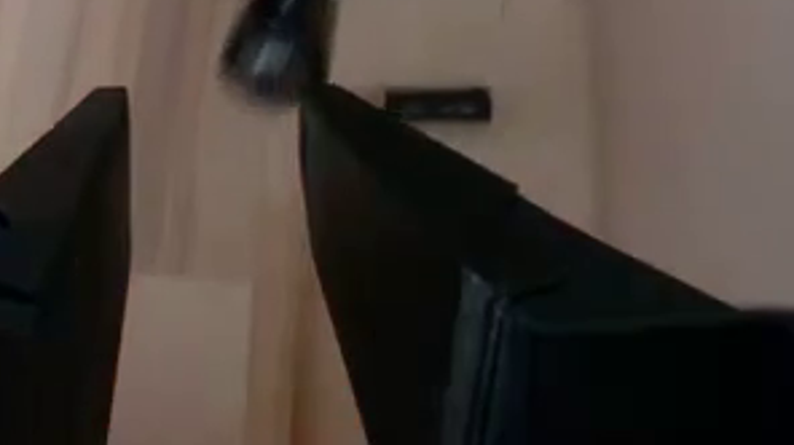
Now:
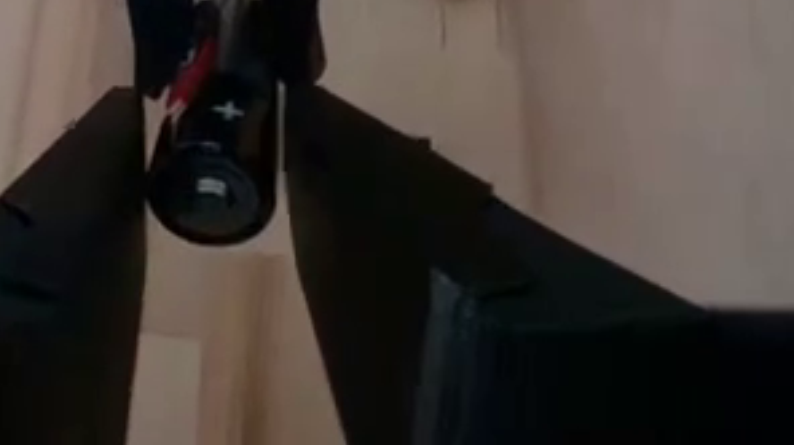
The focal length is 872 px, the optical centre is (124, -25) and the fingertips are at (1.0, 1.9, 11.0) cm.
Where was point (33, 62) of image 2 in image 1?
[85, 11]
